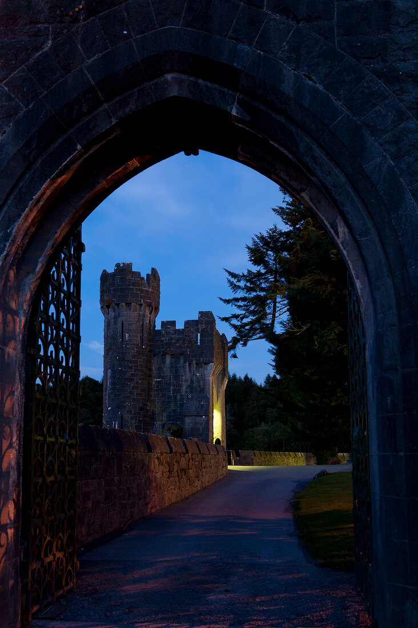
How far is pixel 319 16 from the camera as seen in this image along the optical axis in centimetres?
369

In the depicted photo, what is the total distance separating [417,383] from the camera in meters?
3.16

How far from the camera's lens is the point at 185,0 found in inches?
151

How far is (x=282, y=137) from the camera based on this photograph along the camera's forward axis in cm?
376

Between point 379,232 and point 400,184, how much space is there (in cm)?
31

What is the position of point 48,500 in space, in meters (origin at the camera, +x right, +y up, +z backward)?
(-1.26, -1.47, -4.52)

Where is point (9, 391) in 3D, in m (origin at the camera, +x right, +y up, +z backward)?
(-1.35, -0.52, -3.88)

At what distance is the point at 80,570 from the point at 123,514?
284cm

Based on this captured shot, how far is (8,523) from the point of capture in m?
3.74

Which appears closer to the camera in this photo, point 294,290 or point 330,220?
point 330,220

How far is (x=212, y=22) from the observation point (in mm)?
3775

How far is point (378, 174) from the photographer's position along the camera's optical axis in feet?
11.3

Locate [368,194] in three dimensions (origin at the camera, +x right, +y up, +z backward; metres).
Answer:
(0.96, 0.72, -3.46)

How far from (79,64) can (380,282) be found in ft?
8.08

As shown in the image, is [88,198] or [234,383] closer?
[88,198]

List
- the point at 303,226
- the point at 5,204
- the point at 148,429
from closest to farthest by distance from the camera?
1. the point at 5,204
2. the point at 303,226
3. the point at 148,429

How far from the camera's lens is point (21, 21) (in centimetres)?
403

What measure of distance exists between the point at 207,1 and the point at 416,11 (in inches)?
52.5

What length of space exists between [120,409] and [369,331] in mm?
23006

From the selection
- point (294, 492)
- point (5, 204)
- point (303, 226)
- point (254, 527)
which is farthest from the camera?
point (303, 226)

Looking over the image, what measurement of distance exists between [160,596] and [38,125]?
3.75m

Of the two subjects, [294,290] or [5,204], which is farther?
[294,290]

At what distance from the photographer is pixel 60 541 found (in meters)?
4.72
